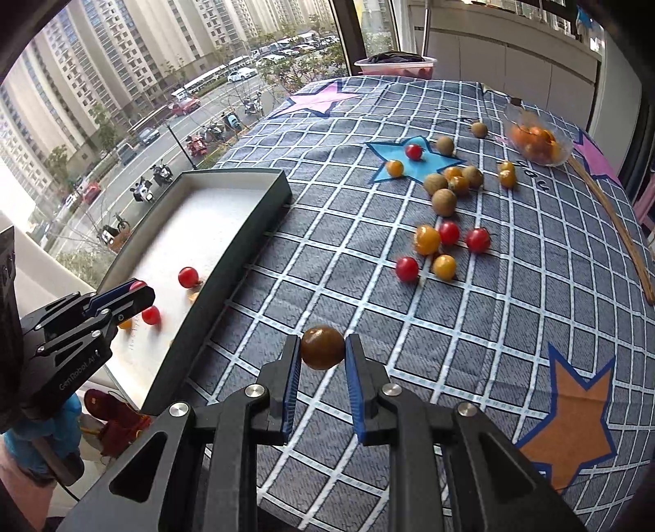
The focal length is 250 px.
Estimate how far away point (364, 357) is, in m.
0.10
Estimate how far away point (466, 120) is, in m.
0.30
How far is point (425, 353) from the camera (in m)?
0.17
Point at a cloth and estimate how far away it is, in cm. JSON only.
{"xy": [485, 350], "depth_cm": 15.3}
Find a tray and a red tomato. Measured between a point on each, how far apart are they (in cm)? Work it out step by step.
Tray: pixel (208, 222), depth ≈ 29.7 cm
Red tomato: pixel (405, 267), depth ≈ 18.9 cm
Offset across the image ≈ 22.1 cm
Depth offset = 29.7 − 18.9 = 10.8 cm
Distance = √(offset across the image² + depth offset²) = √(22.1² + 10.8²) = 24.6 cm
